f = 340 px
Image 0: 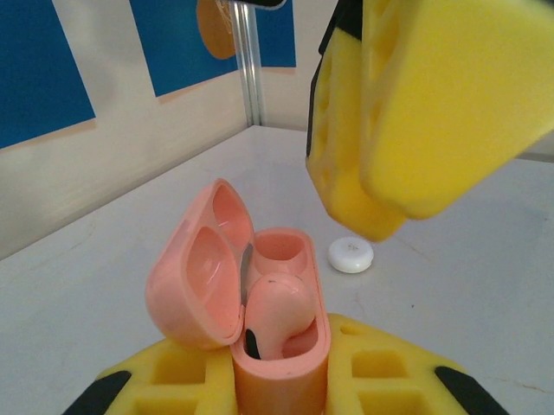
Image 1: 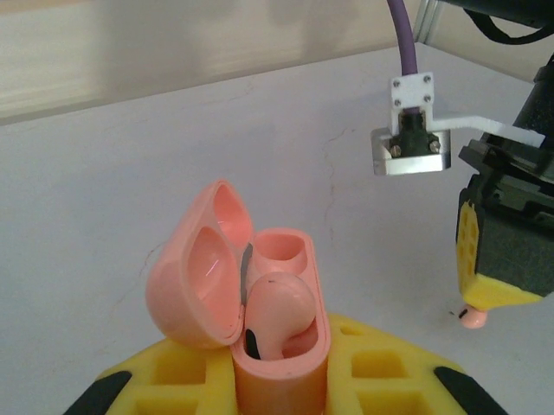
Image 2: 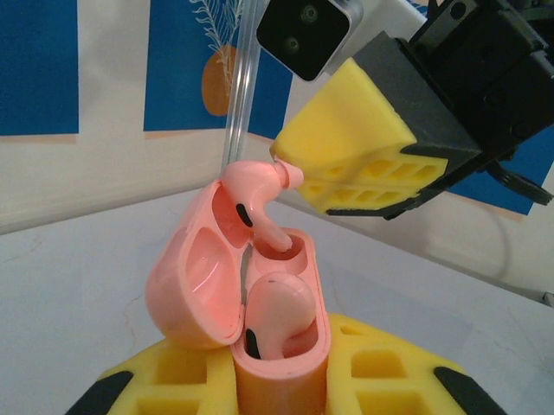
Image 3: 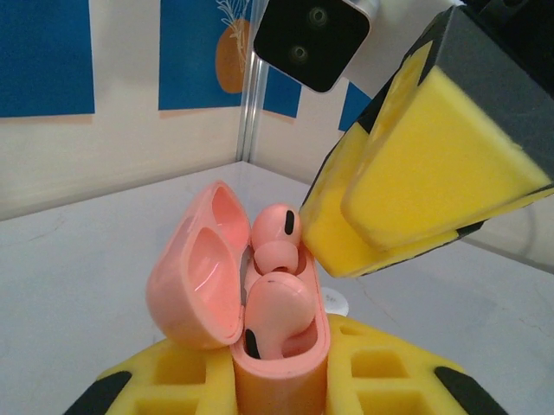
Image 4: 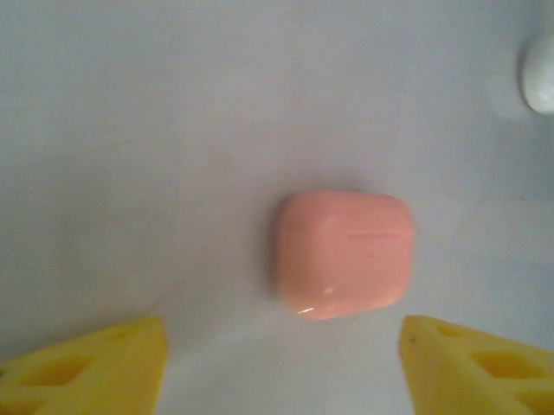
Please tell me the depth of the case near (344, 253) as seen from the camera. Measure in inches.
Maybe 4.5 inches.
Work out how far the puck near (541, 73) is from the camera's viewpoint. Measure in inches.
8.6 inches from the camera.
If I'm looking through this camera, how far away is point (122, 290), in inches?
Looks like 3.7 inches.
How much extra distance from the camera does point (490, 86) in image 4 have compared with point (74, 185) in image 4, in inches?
4.7 inches farther.
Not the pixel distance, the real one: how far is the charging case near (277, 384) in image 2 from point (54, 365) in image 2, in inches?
The distance is about 12.5 inches.
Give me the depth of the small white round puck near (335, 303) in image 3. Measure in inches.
Somewhere near 14.8 inches.
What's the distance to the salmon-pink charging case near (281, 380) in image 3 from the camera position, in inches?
Roughly 2.5 inches.
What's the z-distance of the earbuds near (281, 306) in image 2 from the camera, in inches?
Estimated at 2.7 inches.
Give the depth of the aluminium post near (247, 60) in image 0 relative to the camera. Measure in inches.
It's about 31.7 inches away.
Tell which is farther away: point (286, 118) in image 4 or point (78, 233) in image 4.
Point (286, 118) in image 4 is further away.
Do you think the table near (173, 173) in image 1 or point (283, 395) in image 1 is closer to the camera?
Point (283, 395) in image 1 is nearer.
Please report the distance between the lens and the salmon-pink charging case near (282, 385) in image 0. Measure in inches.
The depth is 2.5 inches.
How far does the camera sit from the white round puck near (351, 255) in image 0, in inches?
Maybe 14.5 inches.
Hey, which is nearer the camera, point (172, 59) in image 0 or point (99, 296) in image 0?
Point (99, 296) in image 0 is closest.
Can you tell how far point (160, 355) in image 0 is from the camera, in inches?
Somewhere near 2.6 inches.
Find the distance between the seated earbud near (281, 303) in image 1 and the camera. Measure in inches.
About 2.7 inches.
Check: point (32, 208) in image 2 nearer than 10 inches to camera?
no
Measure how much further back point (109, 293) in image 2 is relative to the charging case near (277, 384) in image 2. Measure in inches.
by 12.9 inches
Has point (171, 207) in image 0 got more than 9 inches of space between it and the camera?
yes
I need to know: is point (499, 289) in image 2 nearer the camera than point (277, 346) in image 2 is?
no
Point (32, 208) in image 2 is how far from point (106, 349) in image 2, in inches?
Estimated: 12.4 inches.
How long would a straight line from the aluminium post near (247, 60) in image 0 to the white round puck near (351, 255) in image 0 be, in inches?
About 24.0 inches.
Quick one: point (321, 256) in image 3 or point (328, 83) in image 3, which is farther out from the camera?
Point (328, 83) in image 3, I'd say.
